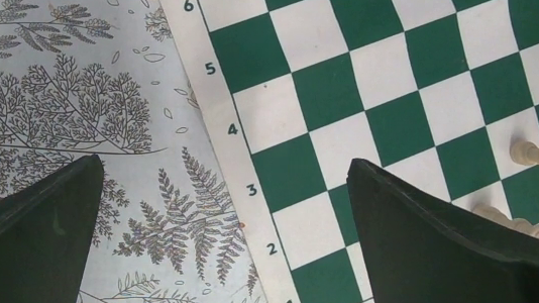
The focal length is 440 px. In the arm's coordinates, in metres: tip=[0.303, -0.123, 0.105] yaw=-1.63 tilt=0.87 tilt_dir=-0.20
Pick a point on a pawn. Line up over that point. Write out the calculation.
Pawn: at (529, 156)
Going straight down, the gripper lands at: (200, 143)
Gap right in the picture ≈ 0.202 m
Gap up in the picture ≈ -0.008 m
Picture right, in the arm's axes = (cos(yaw), sin(yaw)) = (cos(-1.63), sin(-1.63)) = (-0.059, -0.998)
Picture up, in the arm's axes = (-sin(yaw), cos(yaw)) = (0.998, -0.059)
Move = gap right * picture right + gap up * picture up = 0.202 * (-0.059, -0.998) + (-0.008) * (0.998, -0.059) = (-0.020, -0.201) m
Goal = tip + move = (0.303, -0.123) + (-0.020, -0.201) = (0.283, -0.324) m
Distance to move = sqrt((-0.020)^2 + (-0.201)^2) = 0.202 m
Lined up to begin with (within 0.02 m)? 0.202 >= 0.02, so no
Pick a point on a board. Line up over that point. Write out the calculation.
Board: at (417, 17)
Going straight down, the gripper lands at: (200, 143)
Gap right in the picture ≈ 0.132 m
Gap up in the picture ≈ 0.076 m
Picture right, in the arm's axes = (cos(yaw), sin(yaw)) = (cos(-1.63), sin(-1.63)) = (-0.059, -0.998)
Picture up, in the arm's axes = (-sin(yaw), cos(yaw)) = (0.998, -0.059)
Move = gap right * picture right + gap up * picture up = 0.132 * (-0.059, -0.998) + 0.076 * (0.998, -0.059) = (0.068, -0.136) m
Goal = tip + move = (0.303, -0.123) + (0.068, -0.136) = (0.371, -0.259) m
Distance to move = sqrt(0.068^2 + (-0.136)^2) = 0.152 m
Lined up to begin with (within 0.02 m)? 0.152 >= 0.02, so no
